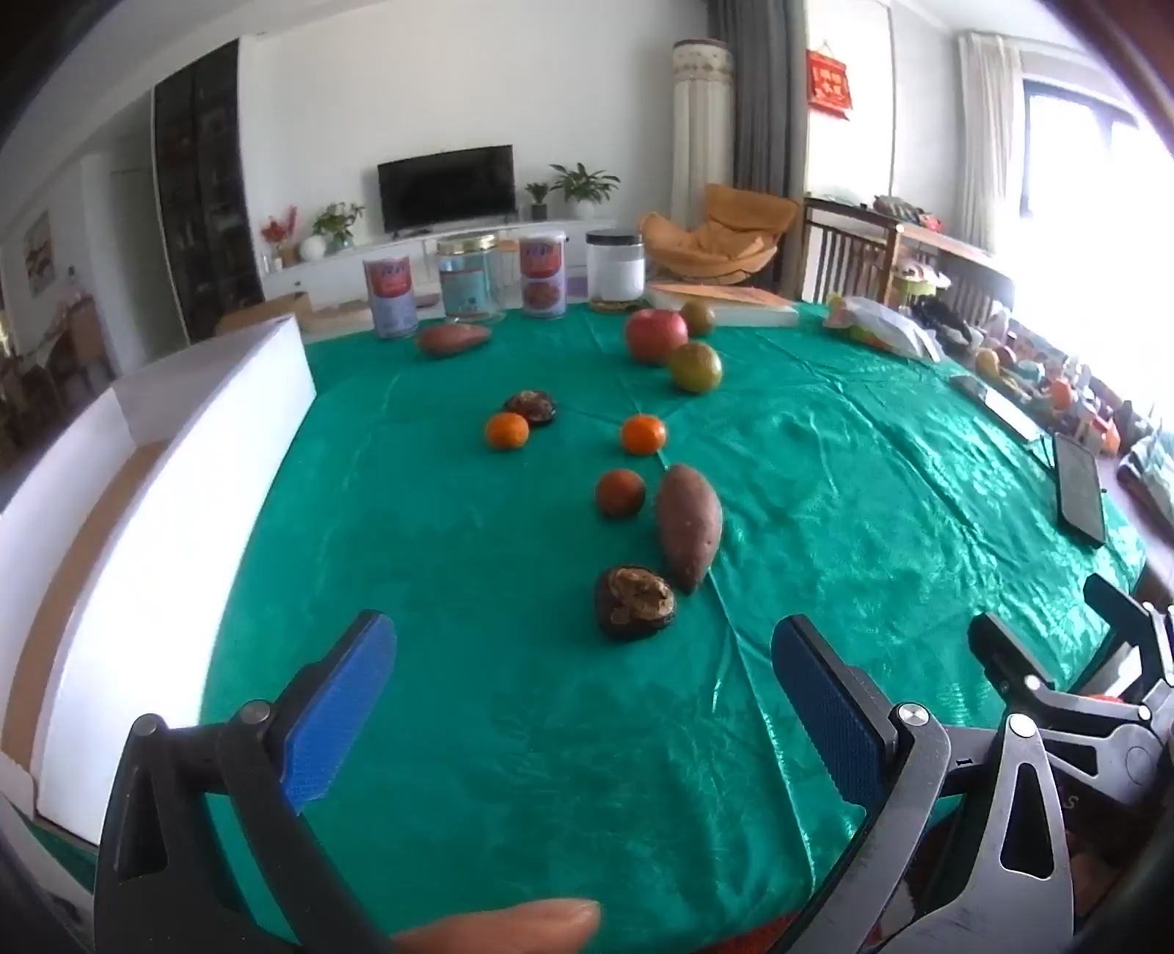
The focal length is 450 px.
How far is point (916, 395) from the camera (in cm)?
41.2
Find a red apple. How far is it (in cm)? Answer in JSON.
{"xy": [654, 332], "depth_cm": 44.9}
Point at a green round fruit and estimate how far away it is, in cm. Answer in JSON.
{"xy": [695, 365], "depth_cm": 40.6}
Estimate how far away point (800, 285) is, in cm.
222.0
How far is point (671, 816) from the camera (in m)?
0.147
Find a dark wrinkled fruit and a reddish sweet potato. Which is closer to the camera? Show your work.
Dark wrinkled fruit: pixel (633, 601), depth ≈ 21.3 cm
Reddish sweet potato: pixel (687, 501), depth ≈ 25.6 cm
Compare the depths: 21.3 < 25.6
Answer: dark wrinkled fruit
